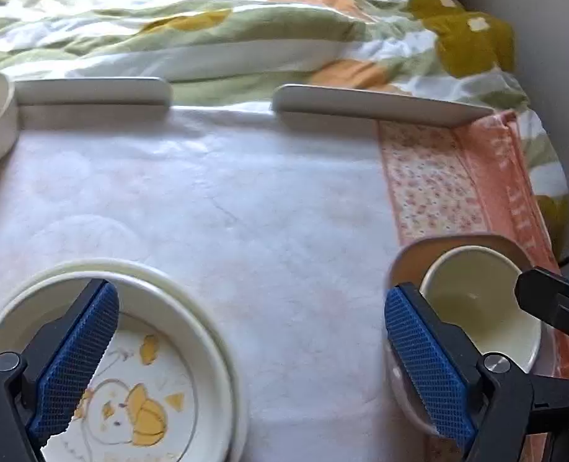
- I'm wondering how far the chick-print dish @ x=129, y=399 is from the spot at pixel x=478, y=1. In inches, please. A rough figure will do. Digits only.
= 56
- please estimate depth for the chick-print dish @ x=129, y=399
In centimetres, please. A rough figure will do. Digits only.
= 22
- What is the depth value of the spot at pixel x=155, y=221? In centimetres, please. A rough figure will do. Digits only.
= 31
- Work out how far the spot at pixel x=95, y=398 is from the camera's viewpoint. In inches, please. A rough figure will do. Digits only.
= 9
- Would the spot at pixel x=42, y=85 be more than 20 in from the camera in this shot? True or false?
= False
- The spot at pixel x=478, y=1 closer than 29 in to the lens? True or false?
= False
